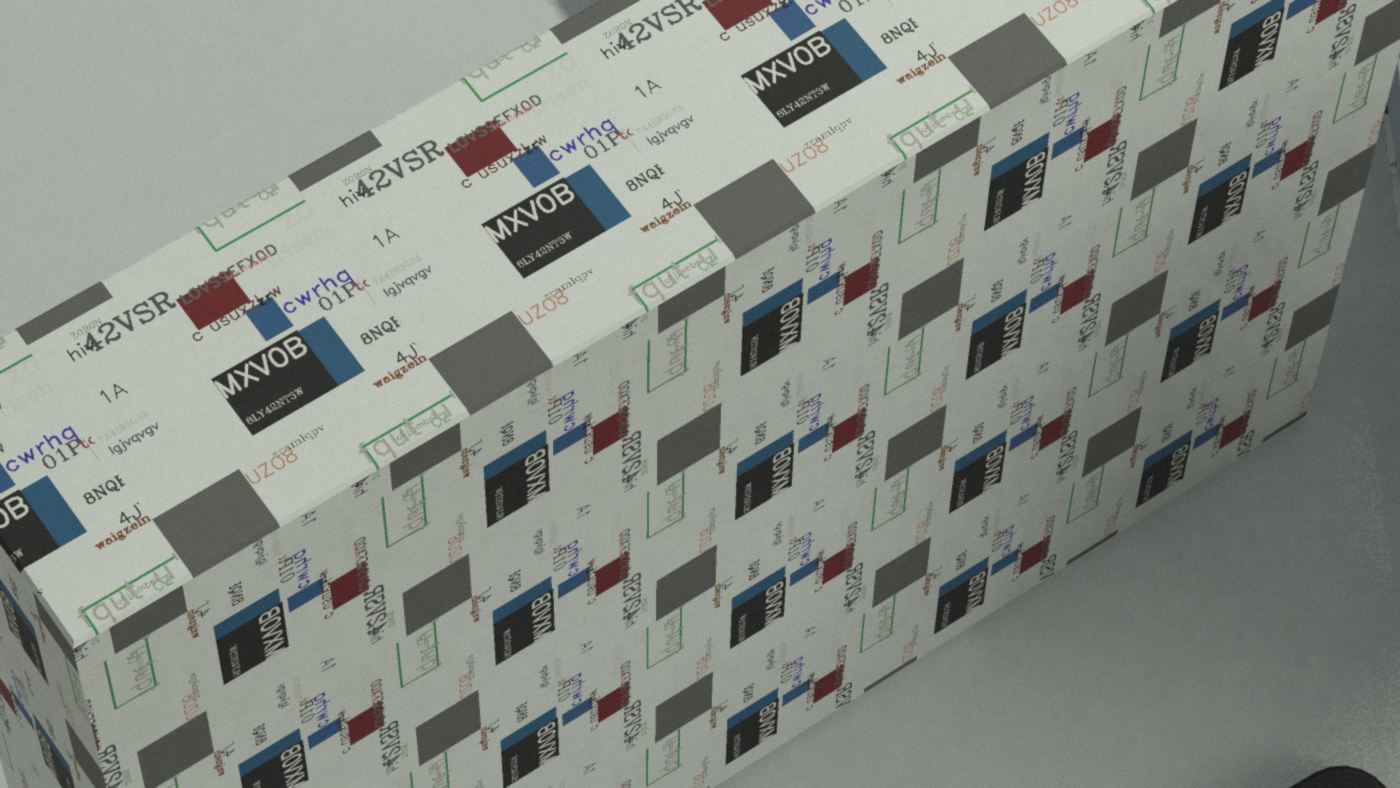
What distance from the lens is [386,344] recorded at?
2.474 ft

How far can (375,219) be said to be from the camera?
0.77 meters

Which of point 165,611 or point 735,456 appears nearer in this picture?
point 165,611

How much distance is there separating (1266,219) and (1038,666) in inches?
4.78

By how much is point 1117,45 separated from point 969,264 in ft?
0.18

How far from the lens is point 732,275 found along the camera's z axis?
0.77 metres

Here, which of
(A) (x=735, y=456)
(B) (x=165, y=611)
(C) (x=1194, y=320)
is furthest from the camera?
(C) (x=1194, y=320)

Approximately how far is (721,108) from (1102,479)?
7.78 inches

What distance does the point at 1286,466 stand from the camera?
98.6cm

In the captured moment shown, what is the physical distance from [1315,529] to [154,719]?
1.023 ft

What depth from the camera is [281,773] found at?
0.81 metres

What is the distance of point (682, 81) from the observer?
2.562 ft

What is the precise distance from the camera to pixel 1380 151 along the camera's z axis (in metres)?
1.03

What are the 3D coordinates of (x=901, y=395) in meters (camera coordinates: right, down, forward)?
(0.038, 0.000, 0.850)

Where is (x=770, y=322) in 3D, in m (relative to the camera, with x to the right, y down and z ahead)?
(0.012, -0.012, 0.791)

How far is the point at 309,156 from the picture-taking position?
3.355 ft

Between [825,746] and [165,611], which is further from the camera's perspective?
[825,746]

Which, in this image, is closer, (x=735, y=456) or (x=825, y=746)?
(x=735, y=456)

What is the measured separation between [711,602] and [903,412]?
53 mm

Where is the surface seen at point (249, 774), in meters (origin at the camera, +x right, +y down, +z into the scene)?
(-0.080, 0.067, 0.802)

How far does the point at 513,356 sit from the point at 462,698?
0.10 metres

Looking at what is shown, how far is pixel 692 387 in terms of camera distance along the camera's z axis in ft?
2.60

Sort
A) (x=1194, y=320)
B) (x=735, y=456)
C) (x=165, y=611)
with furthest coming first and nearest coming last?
(x=1194, y=320)
(x=735, y=456)
(x=165, y=611)
